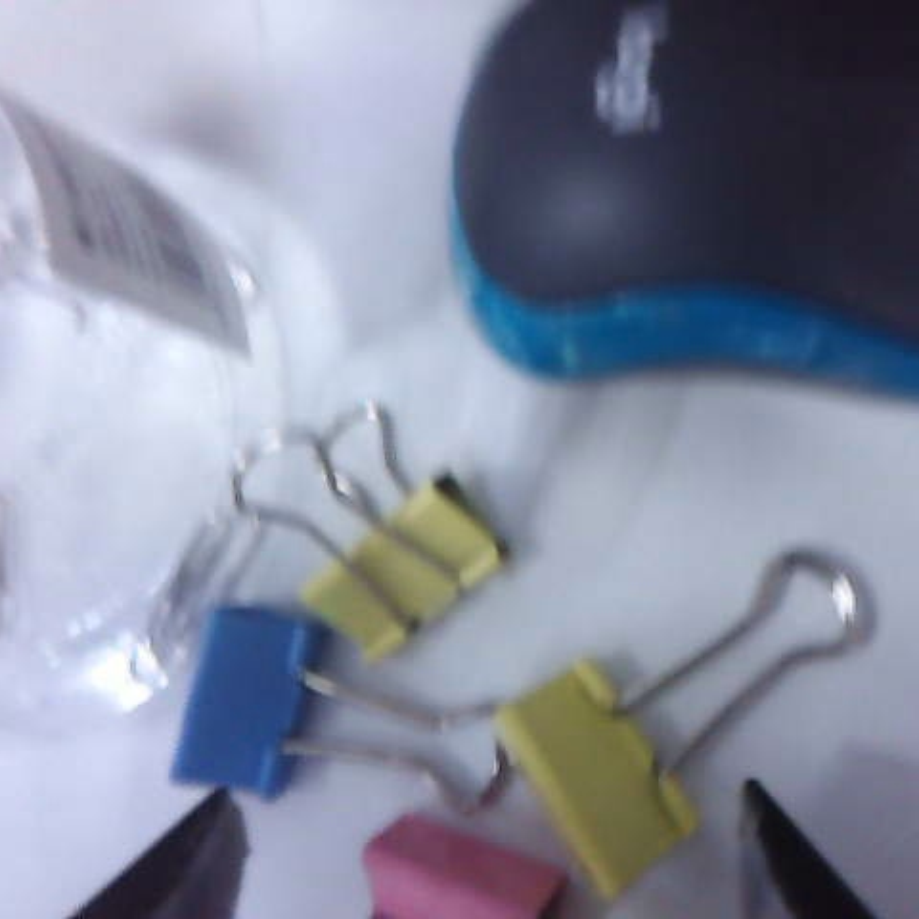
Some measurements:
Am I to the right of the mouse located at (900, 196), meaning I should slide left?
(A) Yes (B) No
(B)
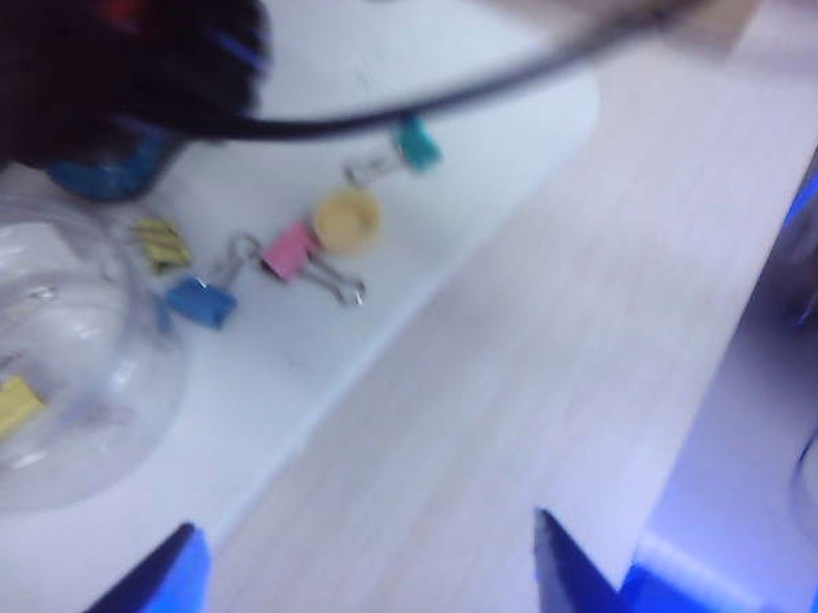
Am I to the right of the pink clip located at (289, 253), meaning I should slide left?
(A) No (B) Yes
(B)
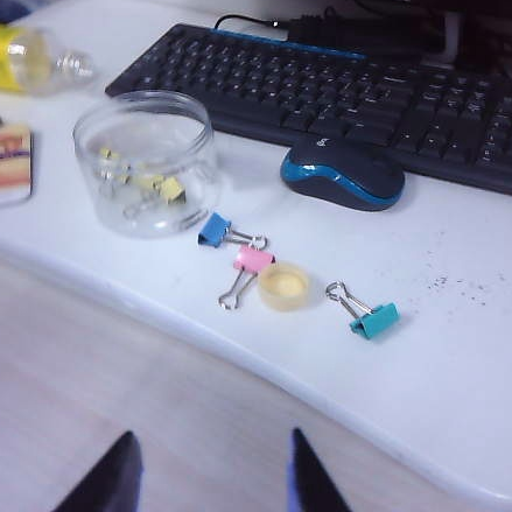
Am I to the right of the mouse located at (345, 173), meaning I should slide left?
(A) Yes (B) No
(B)
